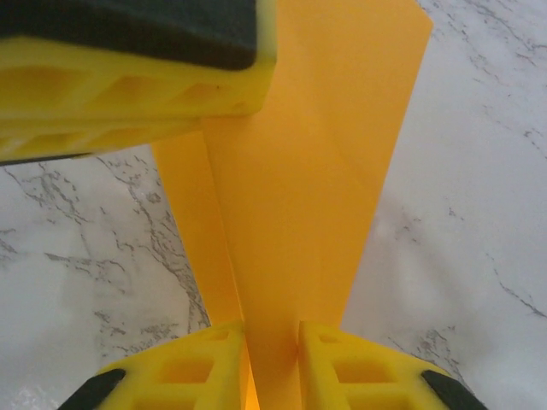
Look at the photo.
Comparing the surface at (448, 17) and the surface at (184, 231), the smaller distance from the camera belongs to the surface at (184, 231).
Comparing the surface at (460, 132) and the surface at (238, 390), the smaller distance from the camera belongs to the surface at (238, 390).
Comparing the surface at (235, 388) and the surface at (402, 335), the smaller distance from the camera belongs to the surface at (235, 388).
